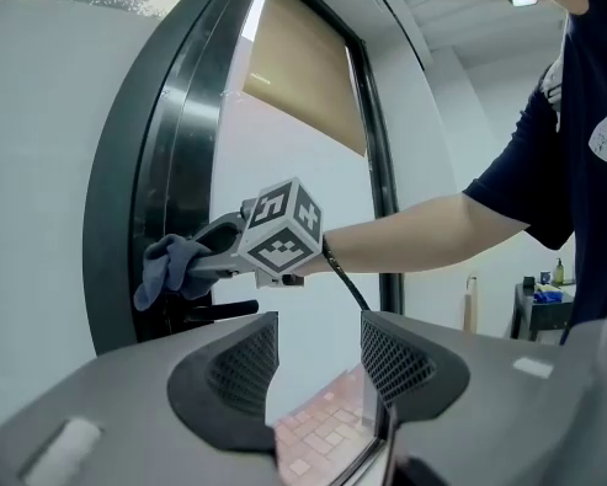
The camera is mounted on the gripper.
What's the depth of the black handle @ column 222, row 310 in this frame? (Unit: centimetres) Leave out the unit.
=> 28.2
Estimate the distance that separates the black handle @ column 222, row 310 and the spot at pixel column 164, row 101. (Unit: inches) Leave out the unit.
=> 14.0
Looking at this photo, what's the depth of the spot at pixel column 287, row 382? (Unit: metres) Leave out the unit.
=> 0.421
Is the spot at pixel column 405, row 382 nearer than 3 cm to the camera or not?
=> no
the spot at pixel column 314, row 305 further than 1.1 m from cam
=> no
